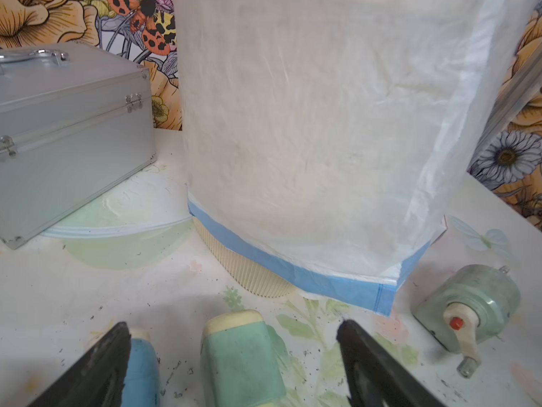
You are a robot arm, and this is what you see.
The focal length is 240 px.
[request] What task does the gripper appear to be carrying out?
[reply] It seems to be reaching towards a mint-green object on the table, perhaps to pick it up.
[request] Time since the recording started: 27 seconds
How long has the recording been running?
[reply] The recording has been running for 27 seconds.
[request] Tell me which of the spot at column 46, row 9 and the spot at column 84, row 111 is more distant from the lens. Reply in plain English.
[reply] Comparing the spot at column 84, row 111 and the spot at column 46, row 9, the more distant object is the spot at column 46, row 9.
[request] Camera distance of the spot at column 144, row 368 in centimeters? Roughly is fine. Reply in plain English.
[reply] By my estimate, the spot at column 144, row 368 is 16 cm from the camera.
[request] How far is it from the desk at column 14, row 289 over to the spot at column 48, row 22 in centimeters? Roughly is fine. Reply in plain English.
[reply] The distance from the desk at column 14, row 289 to the spot at column 48, row 22 is 44 cm.
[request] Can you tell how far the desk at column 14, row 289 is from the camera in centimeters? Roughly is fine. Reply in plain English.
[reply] The desk at column 14, row 289 appears at a camera distance of 24 cm.
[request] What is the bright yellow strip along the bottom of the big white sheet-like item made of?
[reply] The strip is blue, not yellow.
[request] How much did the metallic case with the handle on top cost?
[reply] The photo can't tell us what the case cost.
